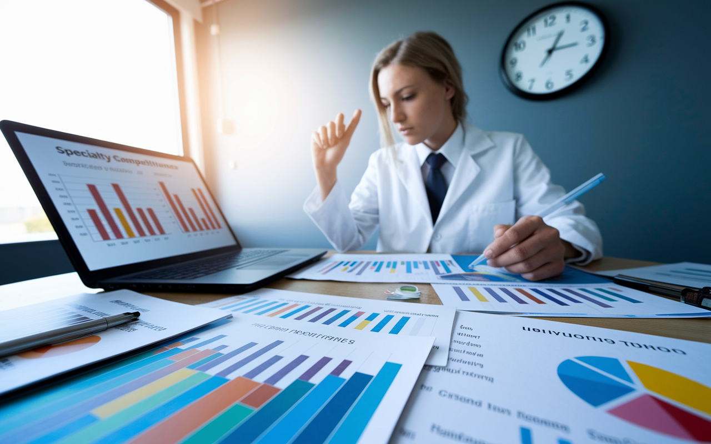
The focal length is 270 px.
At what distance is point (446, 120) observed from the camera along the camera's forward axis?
3.55 ft

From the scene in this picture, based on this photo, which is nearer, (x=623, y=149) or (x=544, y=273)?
(x=544, y=273)

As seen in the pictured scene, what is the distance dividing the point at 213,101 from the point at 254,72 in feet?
1.29

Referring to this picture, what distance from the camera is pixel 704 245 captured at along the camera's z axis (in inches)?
41.9

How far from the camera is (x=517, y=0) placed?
4.03 ft

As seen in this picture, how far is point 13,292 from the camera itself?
400mm

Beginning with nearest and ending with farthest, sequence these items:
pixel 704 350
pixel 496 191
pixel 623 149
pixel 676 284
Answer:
pixel 704 350
pixel 676 284
pixel 496 191
pixel 623 149

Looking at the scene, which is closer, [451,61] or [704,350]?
[704,350]

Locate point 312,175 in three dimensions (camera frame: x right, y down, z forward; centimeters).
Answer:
(-27, -29, 172)

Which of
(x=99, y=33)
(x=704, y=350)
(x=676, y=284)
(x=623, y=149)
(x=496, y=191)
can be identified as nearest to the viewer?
(x=704, y=350)

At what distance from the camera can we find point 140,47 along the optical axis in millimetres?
1642

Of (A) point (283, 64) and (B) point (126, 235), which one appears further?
(A) point (283, 64)

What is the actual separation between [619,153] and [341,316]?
4.77 feet

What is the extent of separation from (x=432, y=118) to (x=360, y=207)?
0.43 m

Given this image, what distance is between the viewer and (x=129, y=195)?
1.64 ft

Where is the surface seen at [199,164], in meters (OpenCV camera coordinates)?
(-1.11, -0.41, 1.95)

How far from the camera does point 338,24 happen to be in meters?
1.58

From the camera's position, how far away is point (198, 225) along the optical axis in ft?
1.98

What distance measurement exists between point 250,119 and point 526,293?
1957 mm

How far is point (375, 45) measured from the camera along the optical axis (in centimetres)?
151

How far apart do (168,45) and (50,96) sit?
87 cm

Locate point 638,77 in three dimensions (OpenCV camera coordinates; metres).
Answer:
(1.13, -0.57, 1.09)

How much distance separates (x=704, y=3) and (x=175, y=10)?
269 centimetres
